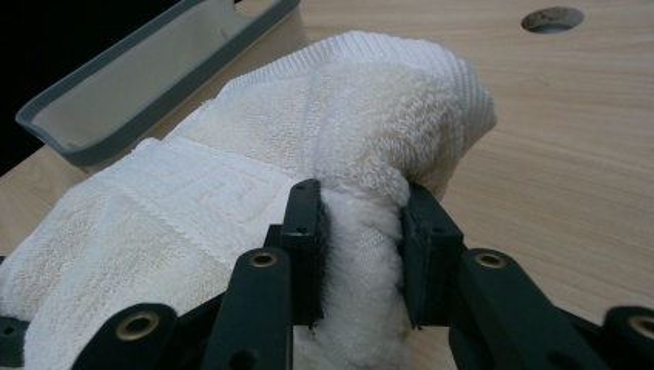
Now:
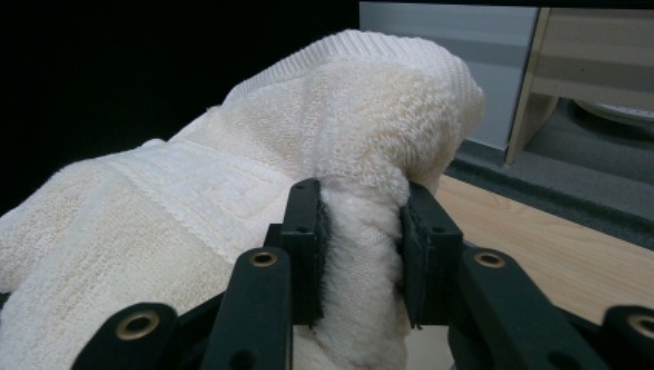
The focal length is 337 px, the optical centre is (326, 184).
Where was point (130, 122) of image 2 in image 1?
[75, 46]
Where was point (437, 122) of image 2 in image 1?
moved
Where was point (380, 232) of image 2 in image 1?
moved
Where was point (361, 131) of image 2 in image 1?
moved
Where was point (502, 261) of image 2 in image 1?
on the gripper
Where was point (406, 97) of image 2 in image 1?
moved
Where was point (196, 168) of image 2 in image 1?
moved
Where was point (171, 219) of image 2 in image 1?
moved
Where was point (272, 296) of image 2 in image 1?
on the gripper
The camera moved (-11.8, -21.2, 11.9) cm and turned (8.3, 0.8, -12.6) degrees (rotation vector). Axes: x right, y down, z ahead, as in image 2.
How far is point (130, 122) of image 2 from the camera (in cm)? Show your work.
Match in image 1: (75, 46)
Lens distortion: small
Without the rotation = (75, 46) rotated by (-8.3, -0.8, 12.6) degrees = (112, 50)
Disparity in y = 50 - 122 = -72 px
Pixels from centre = 50 - 184 = -134 px
Depth = (focal length * move down - pixels from centre * move ahead) / disparity = (337 * (-21.2) - (-134) * 11.9) / (-72) = (-7144.4 - (-1594.6)) / (-72) = -5549.8 / (-72) = 77.1 cm
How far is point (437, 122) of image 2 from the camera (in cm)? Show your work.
Match in image 1: it moved, so can't triangulate
Depth ≈ 9.0 cm
